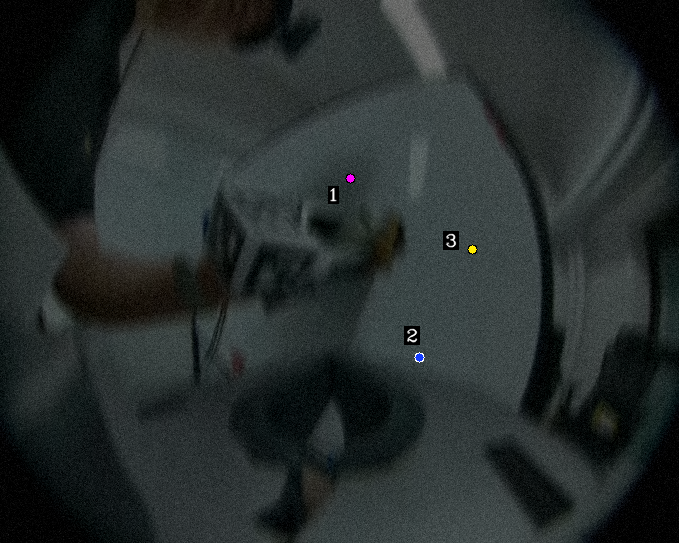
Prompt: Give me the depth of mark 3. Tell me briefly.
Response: 17.2 cm.

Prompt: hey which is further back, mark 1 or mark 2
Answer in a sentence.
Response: The more distant is mark 1.

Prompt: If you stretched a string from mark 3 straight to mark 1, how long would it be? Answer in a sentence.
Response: The distance is about 24.1 cm.

